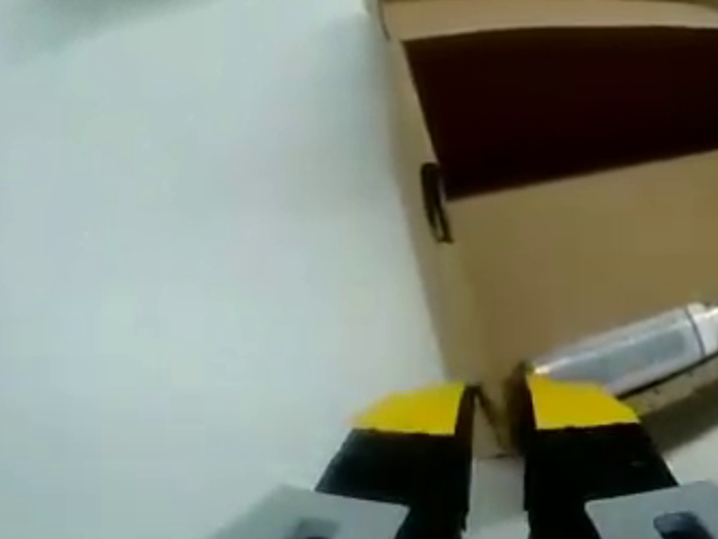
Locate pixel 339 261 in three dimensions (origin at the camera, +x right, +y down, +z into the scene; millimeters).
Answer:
(-10, -4, 227)

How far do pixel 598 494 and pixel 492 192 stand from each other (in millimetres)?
189

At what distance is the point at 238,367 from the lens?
21.1 cm

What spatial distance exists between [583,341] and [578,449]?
0.110 m

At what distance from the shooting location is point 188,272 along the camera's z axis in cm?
23.3

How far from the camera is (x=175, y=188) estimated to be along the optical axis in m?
0.255

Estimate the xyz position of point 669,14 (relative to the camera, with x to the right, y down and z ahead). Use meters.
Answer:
(0.243, -0.204, 0.261)

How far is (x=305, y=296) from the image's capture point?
221 millimetres

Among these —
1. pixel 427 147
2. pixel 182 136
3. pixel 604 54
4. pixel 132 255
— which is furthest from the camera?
pixel 182 136

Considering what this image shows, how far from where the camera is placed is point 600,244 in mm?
210

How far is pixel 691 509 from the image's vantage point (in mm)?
51

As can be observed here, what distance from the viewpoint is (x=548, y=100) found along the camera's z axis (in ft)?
0.646

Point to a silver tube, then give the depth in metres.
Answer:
(643,348), 0.162 metres

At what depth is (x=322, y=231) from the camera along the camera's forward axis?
23.4cm

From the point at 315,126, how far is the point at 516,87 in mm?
123

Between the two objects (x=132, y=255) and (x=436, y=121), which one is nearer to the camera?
(x=436, y=121)

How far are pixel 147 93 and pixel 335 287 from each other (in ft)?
0.678

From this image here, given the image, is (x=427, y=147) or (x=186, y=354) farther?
(x=186, y=354)
